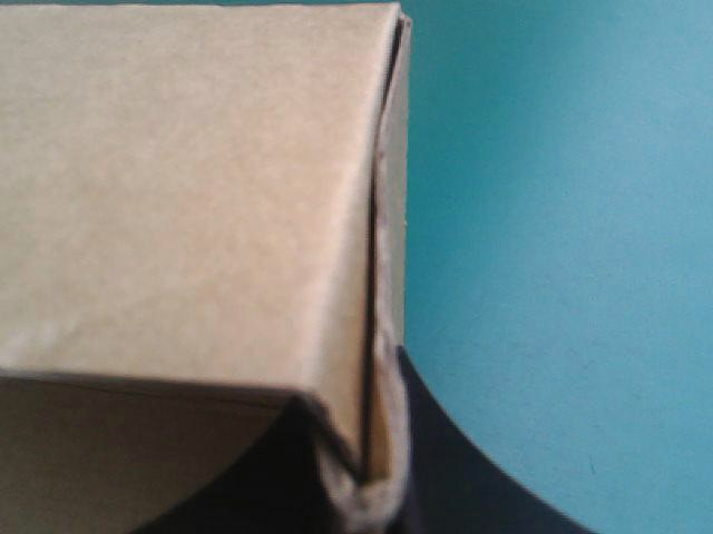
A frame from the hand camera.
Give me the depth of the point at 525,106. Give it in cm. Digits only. 34.7
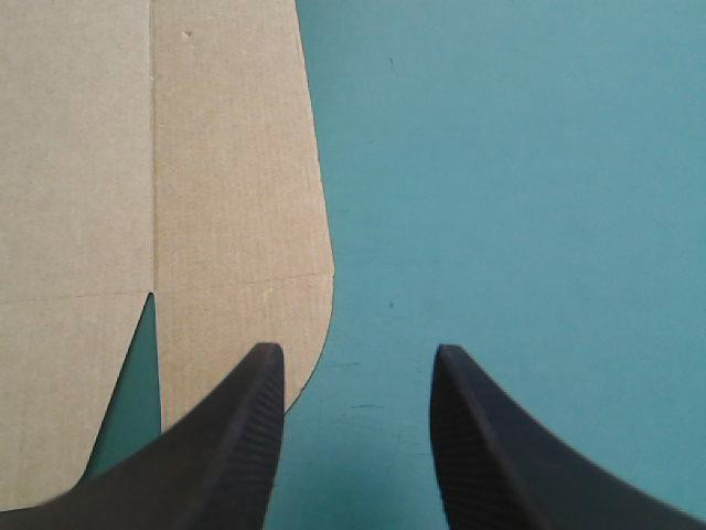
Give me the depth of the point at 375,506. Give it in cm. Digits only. 25.7
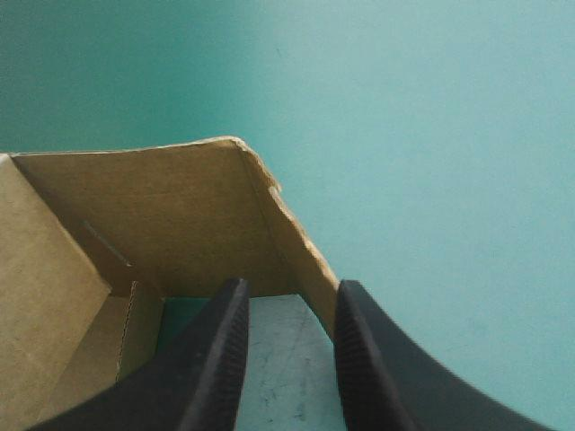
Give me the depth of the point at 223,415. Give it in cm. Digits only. 8.7
